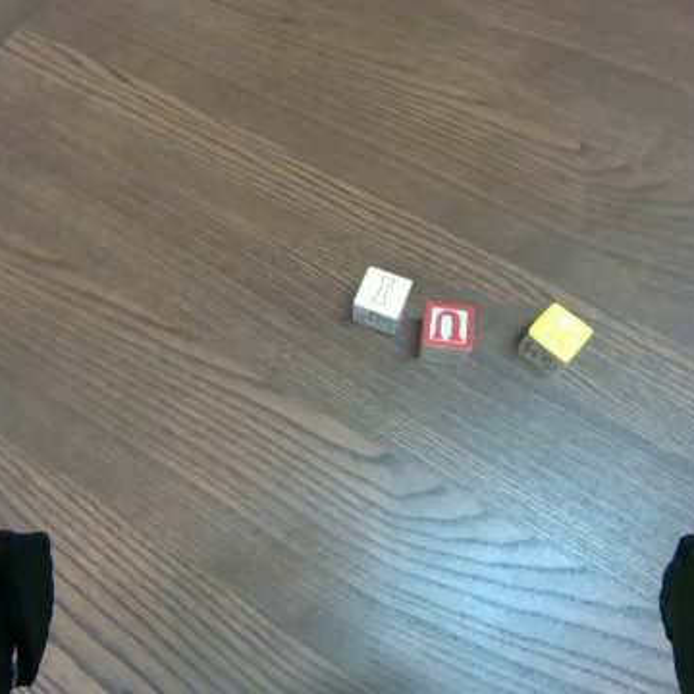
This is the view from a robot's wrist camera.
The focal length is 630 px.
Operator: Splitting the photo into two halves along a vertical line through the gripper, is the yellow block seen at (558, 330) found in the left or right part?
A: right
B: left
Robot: A
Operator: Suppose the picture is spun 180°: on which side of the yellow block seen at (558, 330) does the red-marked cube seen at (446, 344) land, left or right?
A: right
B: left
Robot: A
